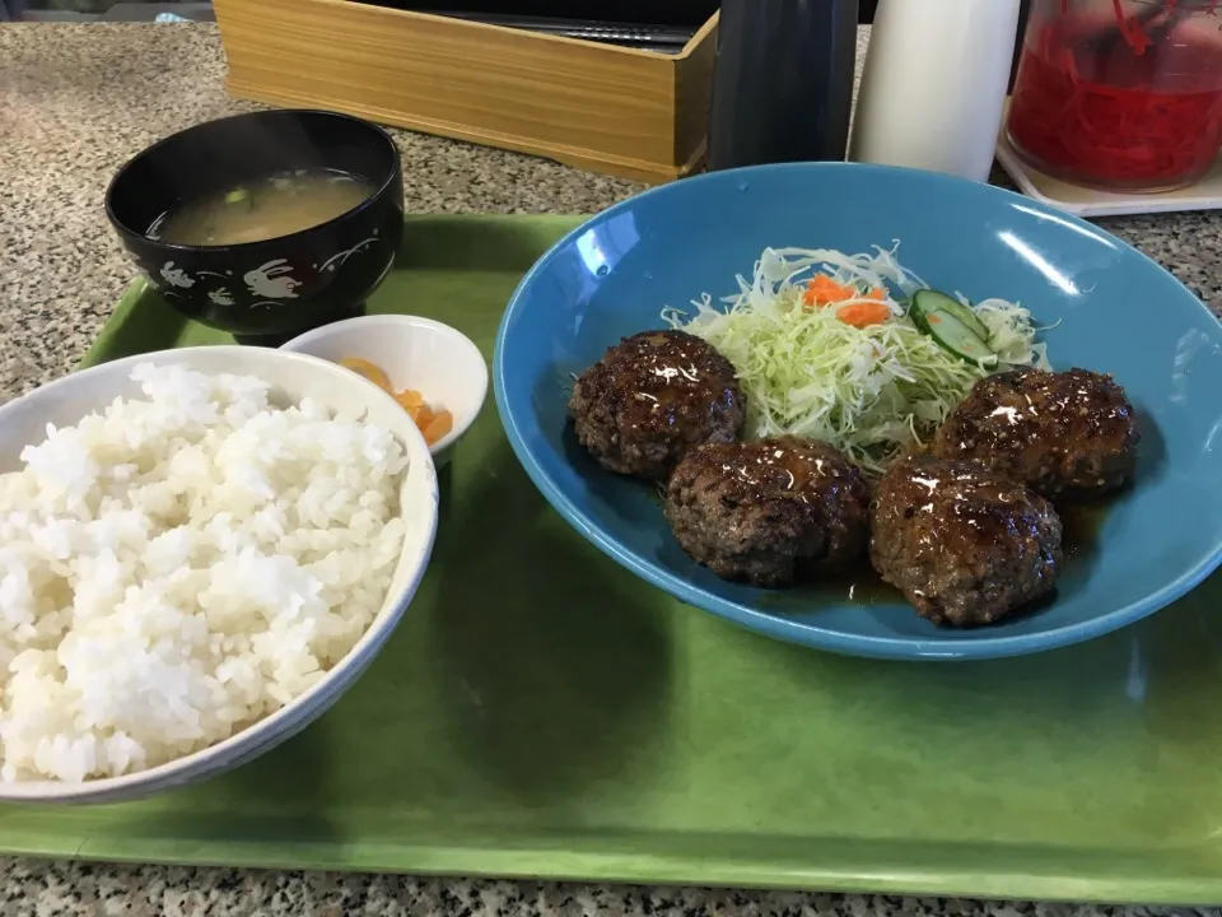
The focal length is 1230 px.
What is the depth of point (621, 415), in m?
0.381
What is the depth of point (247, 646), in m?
0.320
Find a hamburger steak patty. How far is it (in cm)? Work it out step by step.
Position in the image: (768, 508)
Opposite edges: (666, 506), (867, 511)
Span in the image = √((867 − 666)² + (511 − 506)²) = 201 px
Actual span ≈ 5.8 cm
Distance from the camera = focal length × actual span / span in the image = 1230 × 5.8 / 201 = 35.5 cm
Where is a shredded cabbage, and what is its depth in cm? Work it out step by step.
Position in the image: (849, 359)
Opposite edges: (662, 313), (1044, 367)
Span in the image = √((1044 − 662)² + (367 − 313)²) = 386 px
Actual span ≈ 13.4 cm
Distance from the camera = focal length × actual span / span in the image = 1230 × 13.4 / 386 = 42.7 cm
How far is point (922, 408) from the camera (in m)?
0.429
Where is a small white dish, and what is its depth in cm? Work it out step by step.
Position in the image: (410, 363)
Opposite edges: (323, 325), (486, 394)
Span in the image = √((486 − 323)² + (394 − 325)²) = 177 px
Actual span ≈ 6.0 cm
Distance from the camera = focal length × actual span / span in the image = 1230 × 6.0 / 177 = 41.7 cm
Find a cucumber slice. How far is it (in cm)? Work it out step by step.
Position in the image: (951, 325)
Opposite edges: (913, 296), (994, 358)
Span in the image = √((994 − 913)² + (358 − 296)²) = 102 px
Actual span ≈ 3.6 cm
Distance from the camera = focal length × actual span / span in the image = 1230 × 3.6 / 102 = 43.4 cm
